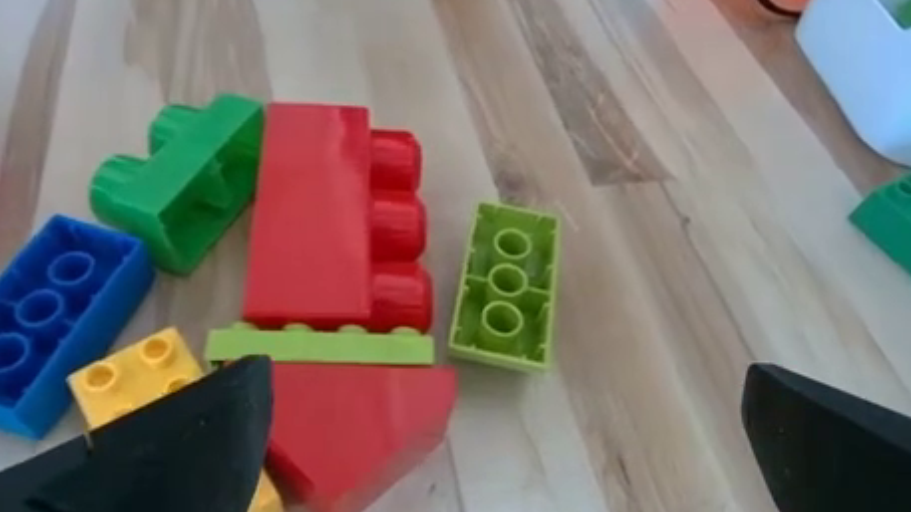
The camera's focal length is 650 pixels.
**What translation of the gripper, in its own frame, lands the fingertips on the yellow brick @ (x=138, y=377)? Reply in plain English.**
You'd move 10.0 cm to the left, 3.6 cm down and 6.6 cm forward.

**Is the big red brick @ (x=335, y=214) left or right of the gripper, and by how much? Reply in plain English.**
Around 4.9 cm to the left.

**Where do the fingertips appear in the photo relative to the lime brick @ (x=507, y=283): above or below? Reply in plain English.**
The fingertips appear below the lime brick @ (x=507, y=283) in the photo.

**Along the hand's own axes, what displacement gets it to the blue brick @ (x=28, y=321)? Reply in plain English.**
The fingertips will meet the blue brick @ (x=28, y=321) after a gripper-frame move of 13.7 cm to the left, 2.5 cm down and 7.9 cm forward.

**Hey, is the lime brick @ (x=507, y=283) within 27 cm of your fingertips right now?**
yes

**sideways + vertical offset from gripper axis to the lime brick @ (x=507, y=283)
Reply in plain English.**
The sideways and vertical offset from the gripper's axis to the lime brick @ (x=507, y=283) is 0.9 cm to the right and 2.6 cm down.

